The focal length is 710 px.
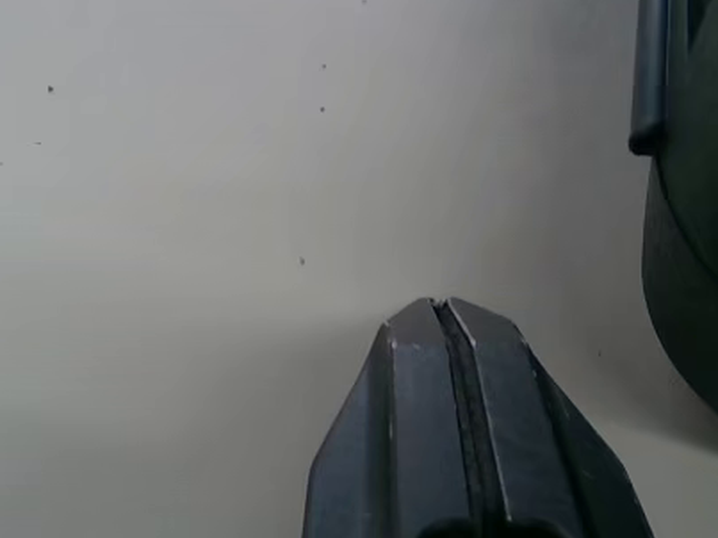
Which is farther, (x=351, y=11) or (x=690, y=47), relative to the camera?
(x=351, y=11)

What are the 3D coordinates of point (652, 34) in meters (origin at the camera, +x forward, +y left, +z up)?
(0.083, -0.035, 0.028)

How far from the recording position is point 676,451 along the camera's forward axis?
91 millimetres

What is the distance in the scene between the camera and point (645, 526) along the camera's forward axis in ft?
0.20

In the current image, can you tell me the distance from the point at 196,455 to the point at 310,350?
22 mm

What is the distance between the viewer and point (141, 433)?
100 mm

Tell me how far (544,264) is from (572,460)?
43mm

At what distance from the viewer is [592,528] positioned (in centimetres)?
6.0

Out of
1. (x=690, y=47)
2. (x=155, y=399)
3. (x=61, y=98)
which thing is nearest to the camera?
(x=690, y=47)

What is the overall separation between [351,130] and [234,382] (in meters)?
0.05

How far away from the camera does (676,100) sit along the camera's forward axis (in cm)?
7.7

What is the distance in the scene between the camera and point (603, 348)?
3.84 inches

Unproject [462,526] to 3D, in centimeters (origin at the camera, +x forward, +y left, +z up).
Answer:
(5.9, -0.9, -2.2)

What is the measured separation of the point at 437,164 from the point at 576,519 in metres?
0.07

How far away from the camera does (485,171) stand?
11.6 cm

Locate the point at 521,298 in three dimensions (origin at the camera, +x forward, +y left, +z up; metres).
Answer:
(0.102, -0.023, -0.004)

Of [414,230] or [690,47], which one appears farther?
[414,230]

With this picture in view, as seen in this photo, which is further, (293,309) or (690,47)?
(293,309)

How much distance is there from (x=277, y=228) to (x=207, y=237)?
0.037 feet

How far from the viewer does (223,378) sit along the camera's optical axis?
0.338 ft

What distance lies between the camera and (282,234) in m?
0.12

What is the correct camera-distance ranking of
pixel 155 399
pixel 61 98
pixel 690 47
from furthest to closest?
1. pixel 61 98
2. pixel 155 399
3. pixel 690 47

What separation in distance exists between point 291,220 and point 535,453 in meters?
0.06
